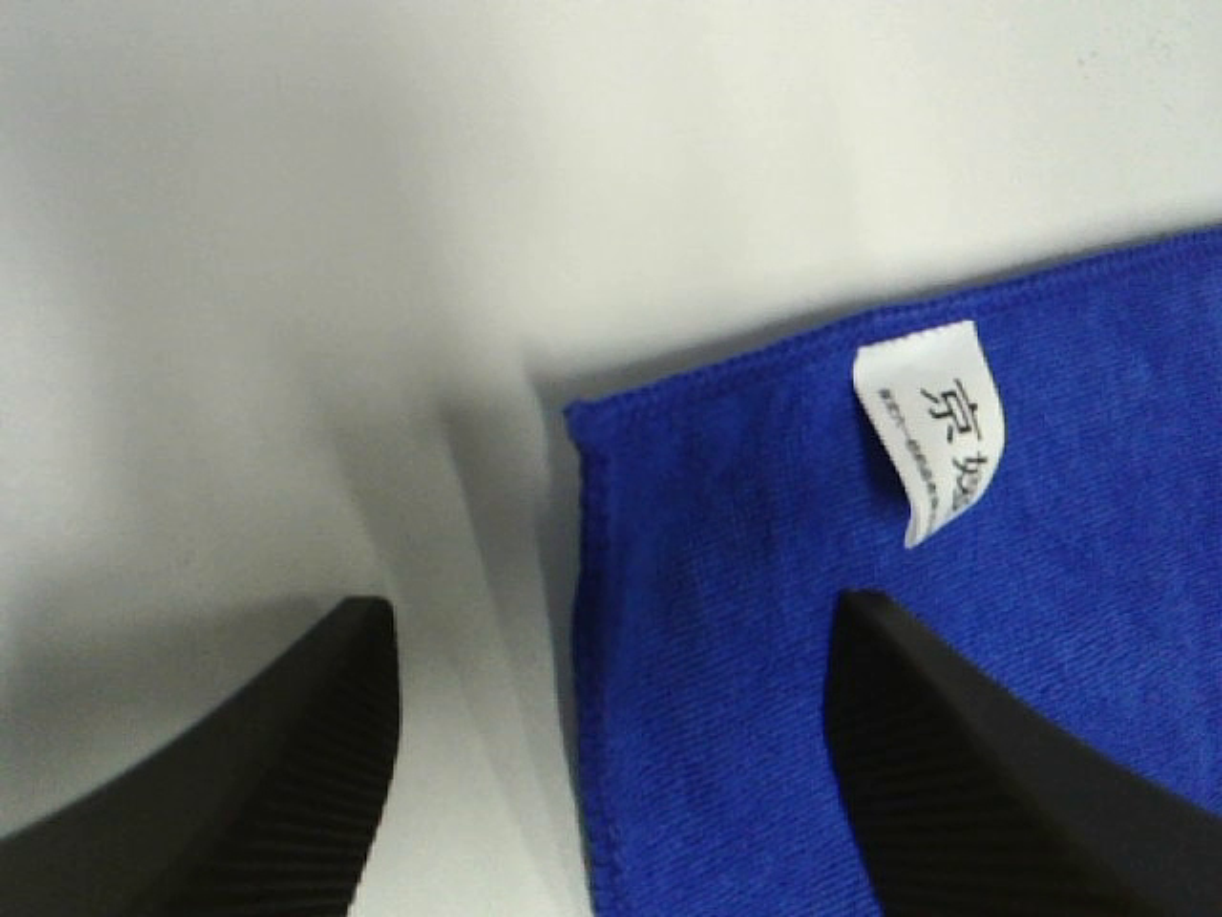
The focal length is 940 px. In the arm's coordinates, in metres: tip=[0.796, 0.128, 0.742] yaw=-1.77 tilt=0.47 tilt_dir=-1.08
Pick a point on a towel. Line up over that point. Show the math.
Towel: pixel (764, 633)
Where the gripper would land: (566, 632)
Error right in the image ≈ 0.033 m
Error up in the image ≈ -0.003 m
Image right, in the arm's axes = (cos(yaw), sin(yaw)) = (cos(-1.77), sin(-1.77)) = (-0.198, -0.980)
Image up, in the arm's axes = (-sin(yaw), cos(yaw)) = (0.980, -0.198)
Move = error right * image right + error up * image up = 0.033 * (-0.198, -0.980) + (-0.003) * (0.980, -0.198) = (-0.009, -0.032) m
Goal = tip + move = (0.796, 0.128) + (-0.009, -0.032) = (0.787, 0.096) m
Distance to move = sqrt((-0.009)^2 + (-0.032)^2) = 0.033 m
Already lined up (within 0.02 m)? 0.033 >= 0.02, so no
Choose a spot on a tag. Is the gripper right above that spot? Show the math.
Tag: pixel (930, 430)
Where the gripper would land: (566, 632)
Error right in the image ≈ 0.059 m
Error up in the image ≈ 0.028 m
Image right, in the arm's axes = (cos(yaw), sin(yaw)) = (cos(-1.77), sin(-1.77)) = (-0.198, -0.980)
Image up, in the arm's axes = (-sin(yaw), cos(yaw)) = (0.980, -0.198)
Move = error right * image right + error up * image up = 0.059 * (-0.198, -0.980) + 0.028 * (0.980, -0.198) = (0.016, -0.063) m
Goal = tip + move = (0.796, 0.128) + (0.016, -0.063) = (0.812, 0.065) m
Distance to move = sqrt(0.016^2 + (-0.063)^2) = 0.065 m
Lined up (within 0.02 m)? 0.065 >= 0.02, so no
